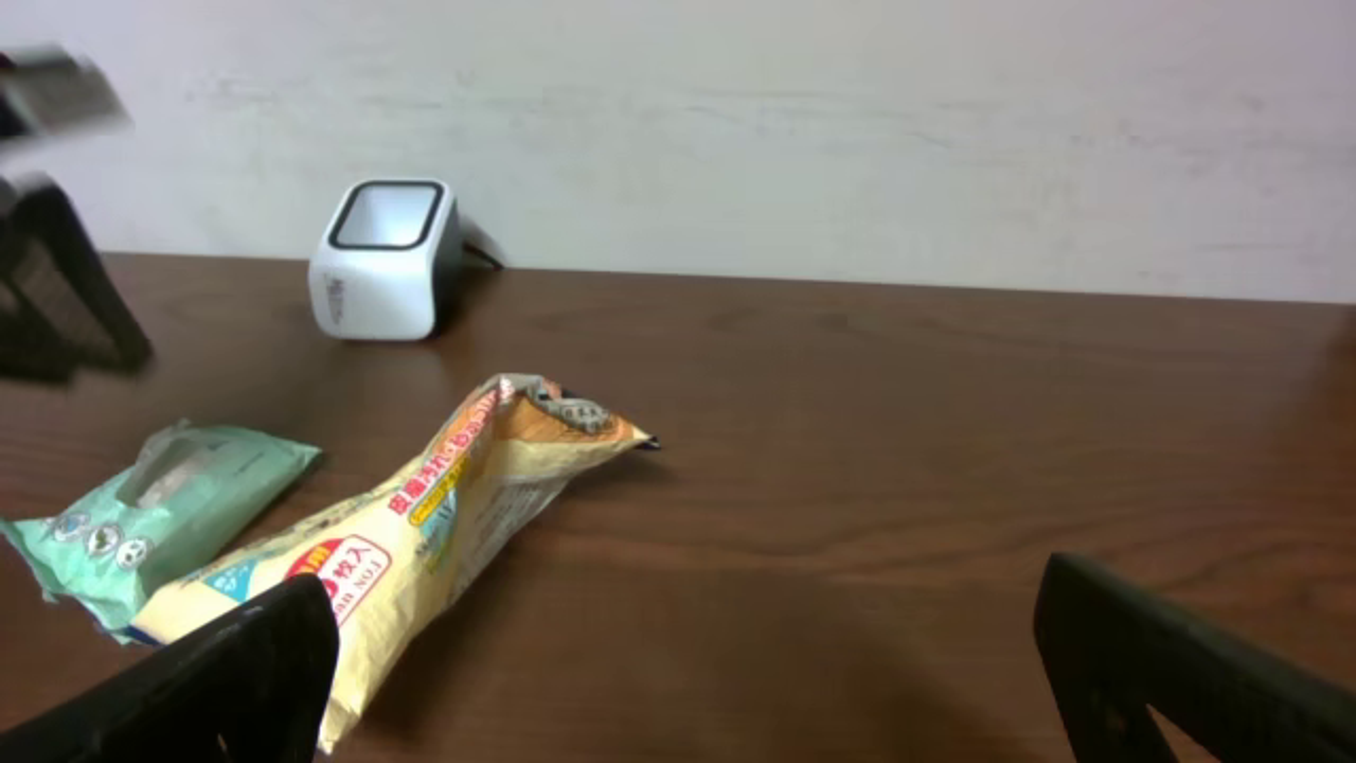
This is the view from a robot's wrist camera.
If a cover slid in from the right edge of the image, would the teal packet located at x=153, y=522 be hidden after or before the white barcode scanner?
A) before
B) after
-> B
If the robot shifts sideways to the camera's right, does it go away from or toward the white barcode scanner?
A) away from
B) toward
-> A
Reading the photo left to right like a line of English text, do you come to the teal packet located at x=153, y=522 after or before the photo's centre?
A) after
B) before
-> B
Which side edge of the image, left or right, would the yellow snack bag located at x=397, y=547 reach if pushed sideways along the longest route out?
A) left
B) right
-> B
